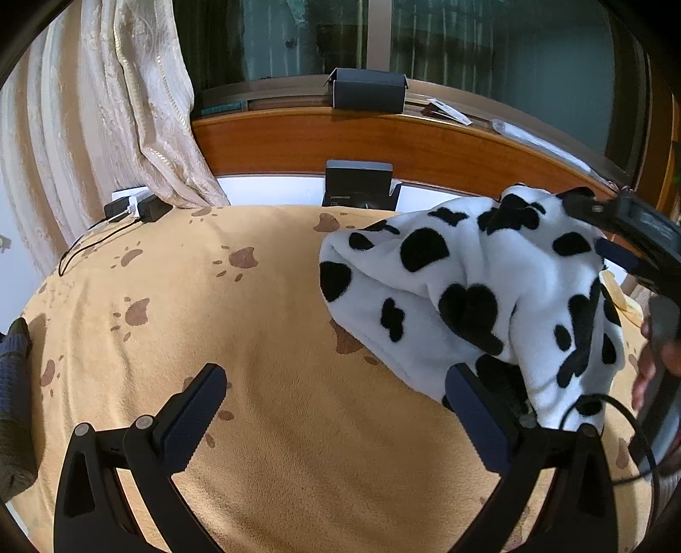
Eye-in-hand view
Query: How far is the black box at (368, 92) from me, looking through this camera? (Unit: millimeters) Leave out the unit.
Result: 271
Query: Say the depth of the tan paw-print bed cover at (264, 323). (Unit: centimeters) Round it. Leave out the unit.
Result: 24
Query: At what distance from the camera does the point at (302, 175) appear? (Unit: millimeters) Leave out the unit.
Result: 395
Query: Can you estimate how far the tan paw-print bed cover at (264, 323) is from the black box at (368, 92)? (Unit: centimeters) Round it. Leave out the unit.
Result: 31
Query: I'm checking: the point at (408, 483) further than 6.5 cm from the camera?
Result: Yep
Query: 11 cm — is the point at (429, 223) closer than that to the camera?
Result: Nope
